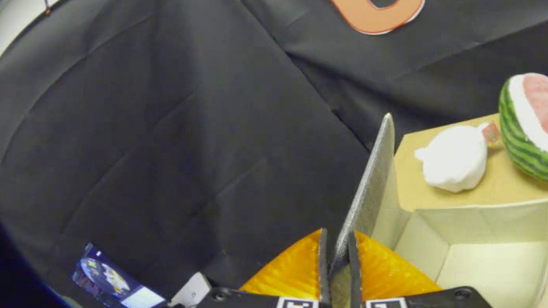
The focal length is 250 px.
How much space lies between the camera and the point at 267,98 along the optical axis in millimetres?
914

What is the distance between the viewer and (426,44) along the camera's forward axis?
1.838 feet

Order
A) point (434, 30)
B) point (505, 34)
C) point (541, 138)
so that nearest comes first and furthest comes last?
point (541, 138), point (505, 34), point (434, 30)

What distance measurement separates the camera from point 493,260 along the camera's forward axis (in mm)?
247

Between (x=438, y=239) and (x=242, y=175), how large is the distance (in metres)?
0.696

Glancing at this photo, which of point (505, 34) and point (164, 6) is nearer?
point (505, 34)

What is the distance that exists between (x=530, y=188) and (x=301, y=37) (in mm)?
907

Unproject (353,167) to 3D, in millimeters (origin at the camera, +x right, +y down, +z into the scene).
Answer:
(323, 71, 1007)

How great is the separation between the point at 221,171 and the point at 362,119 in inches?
23.42

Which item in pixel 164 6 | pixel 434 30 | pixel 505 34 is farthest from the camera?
pixel 164 6

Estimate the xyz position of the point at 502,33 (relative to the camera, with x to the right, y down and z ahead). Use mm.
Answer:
(563, -346, 362)

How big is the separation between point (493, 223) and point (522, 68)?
1.773 feet

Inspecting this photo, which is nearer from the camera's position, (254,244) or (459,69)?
(459,69)

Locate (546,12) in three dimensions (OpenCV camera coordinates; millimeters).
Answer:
(625, -380, 216)

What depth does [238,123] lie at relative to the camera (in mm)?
897

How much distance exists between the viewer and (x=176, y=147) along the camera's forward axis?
2.791 ft

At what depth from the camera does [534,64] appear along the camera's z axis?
34.2 cm

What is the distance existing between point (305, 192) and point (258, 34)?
731 millimetres

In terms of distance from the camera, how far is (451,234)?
12.30 inches

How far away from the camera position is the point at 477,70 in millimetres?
495

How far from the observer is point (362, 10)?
62.3cm

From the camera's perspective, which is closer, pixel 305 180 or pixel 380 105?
pixel 380 105

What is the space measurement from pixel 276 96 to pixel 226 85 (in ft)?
0.642
